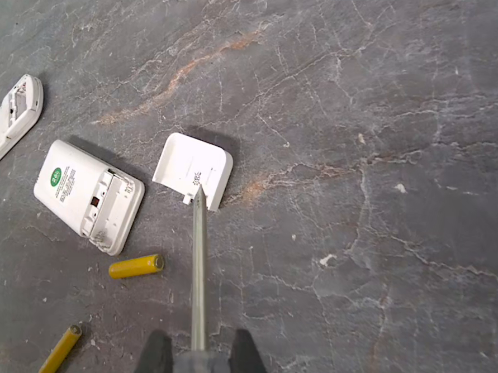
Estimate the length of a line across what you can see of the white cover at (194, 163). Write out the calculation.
True size: about 3.8 cm
Edge pixels: (183, 196), (203, 141)
Apparent size = sqrt((203 - 183)^2 + (196 - 141)^2) = 59 px
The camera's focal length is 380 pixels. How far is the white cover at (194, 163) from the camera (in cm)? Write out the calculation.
Depth = focal length * true size / apparent size = 380 * 3.8 / 59 = 24.5 cm
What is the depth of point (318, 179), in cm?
20.0
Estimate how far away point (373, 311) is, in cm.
16.7
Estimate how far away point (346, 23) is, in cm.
21.7
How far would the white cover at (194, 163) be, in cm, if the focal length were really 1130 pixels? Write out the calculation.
Depth = focal length * true size / apparent size = 1130 * 3.8 / 59 = 72.8 cm
